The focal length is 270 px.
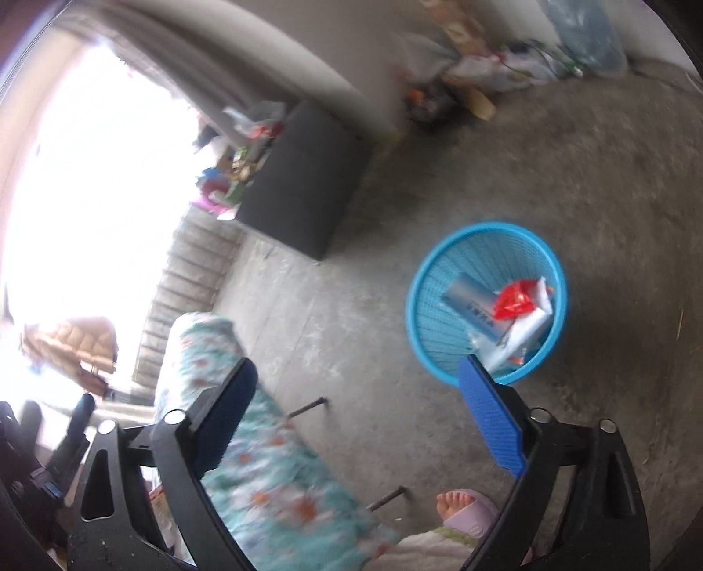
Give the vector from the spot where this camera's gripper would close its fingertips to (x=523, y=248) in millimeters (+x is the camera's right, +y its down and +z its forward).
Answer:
(257, -101, 240)

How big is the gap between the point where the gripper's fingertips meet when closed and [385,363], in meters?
0.620

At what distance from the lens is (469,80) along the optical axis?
27.50 inches

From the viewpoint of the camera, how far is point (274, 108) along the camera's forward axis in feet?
3.145

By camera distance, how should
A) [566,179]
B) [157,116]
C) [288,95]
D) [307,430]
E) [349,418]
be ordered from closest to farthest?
[566,179] → [349,418] → [307,430] → [288,95] → [157,116]

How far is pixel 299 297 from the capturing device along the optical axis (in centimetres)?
115.5

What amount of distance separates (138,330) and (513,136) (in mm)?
2820

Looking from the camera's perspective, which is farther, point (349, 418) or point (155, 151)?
point (155, 151)

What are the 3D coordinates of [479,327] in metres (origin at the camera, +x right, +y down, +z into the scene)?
(0.195, 0.062, 0.409)

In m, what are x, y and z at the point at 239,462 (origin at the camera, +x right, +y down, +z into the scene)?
(-0.138, 0.198, 0.240)

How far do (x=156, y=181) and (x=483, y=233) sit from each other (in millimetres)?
2257

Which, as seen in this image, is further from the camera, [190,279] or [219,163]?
[190,279]

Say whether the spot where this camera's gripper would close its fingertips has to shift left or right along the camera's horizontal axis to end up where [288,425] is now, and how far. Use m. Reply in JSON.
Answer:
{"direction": "left", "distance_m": 0.102}

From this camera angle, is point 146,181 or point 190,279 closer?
point 146,181

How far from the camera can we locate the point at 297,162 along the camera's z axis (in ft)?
3.027

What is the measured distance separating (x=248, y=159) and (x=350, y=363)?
844mm

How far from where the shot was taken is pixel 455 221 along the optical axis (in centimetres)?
70.8

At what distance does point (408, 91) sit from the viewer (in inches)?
37.06

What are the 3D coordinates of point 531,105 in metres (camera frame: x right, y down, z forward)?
(0.567, -0.606, 0.601)

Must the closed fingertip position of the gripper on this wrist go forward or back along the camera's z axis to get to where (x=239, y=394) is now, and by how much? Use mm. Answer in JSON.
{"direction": "back", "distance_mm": 32}

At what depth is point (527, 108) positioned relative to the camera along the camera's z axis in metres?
0.612

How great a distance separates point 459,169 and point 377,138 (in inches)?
21.07

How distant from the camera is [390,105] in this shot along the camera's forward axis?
0.941 metres

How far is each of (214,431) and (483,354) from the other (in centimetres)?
42.8

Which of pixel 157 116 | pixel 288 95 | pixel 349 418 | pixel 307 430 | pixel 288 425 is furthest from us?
pixel 157 116

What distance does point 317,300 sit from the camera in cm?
104.7

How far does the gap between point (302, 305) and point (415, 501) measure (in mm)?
854
